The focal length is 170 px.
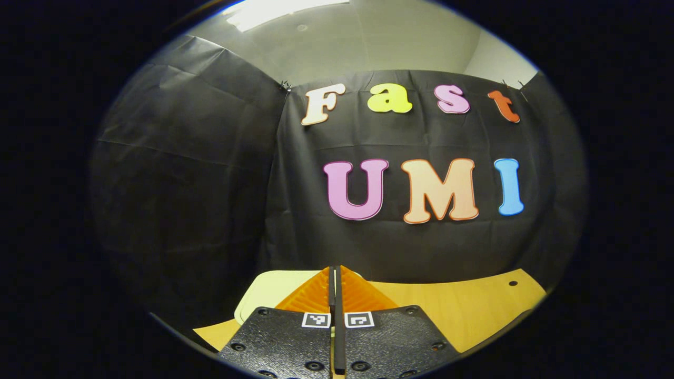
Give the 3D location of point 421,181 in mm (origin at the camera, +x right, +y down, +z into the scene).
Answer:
(346, -45, 618)

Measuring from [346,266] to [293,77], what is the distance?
159.0cm

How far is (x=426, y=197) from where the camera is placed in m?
0.608

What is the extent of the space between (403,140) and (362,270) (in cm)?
71.8

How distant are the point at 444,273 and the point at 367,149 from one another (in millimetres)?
758

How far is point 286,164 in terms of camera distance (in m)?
0.898

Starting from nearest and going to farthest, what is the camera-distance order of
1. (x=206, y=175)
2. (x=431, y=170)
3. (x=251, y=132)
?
(x=206, y=175), (x=431, y=170), (x=251, y=132)

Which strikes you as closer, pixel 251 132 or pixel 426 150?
pixel 426 150

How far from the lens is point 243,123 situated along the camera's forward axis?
24.98 inches

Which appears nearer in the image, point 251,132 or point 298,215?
point 251,132

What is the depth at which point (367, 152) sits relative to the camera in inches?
28.33

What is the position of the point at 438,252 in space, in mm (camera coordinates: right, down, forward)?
(442, 304, 578)

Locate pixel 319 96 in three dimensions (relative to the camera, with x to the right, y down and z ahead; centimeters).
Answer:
(-10.5, -65.4, 85.6)

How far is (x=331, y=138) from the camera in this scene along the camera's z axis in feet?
2.612

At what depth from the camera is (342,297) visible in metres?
0.091

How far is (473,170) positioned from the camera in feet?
1.715

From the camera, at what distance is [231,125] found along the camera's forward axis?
22.43 inches

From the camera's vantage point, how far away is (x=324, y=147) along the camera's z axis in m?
0.805

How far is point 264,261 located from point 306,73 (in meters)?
1.563

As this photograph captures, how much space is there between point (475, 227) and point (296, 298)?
0.759 metres

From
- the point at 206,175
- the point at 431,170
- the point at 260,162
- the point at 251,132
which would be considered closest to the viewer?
the point at 206,175

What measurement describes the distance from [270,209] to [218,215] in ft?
1.100
